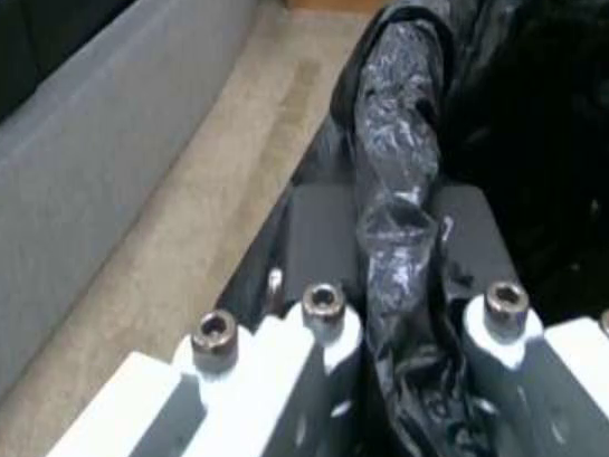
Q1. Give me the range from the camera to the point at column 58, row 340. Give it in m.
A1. 0.629 m.

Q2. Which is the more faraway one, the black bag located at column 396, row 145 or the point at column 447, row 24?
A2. I'd go with the point at column 447, row 24.

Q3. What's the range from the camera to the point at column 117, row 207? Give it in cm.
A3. 70.9 cm, roughly.

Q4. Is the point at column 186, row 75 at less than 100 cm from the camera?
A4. yes

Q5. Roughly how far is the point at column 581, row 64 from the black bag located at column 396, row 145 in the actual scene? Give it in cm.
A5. My estimate is 10.2 cm.

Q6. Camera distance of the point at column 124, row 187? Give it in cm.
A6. 72.0 cm, roughly.

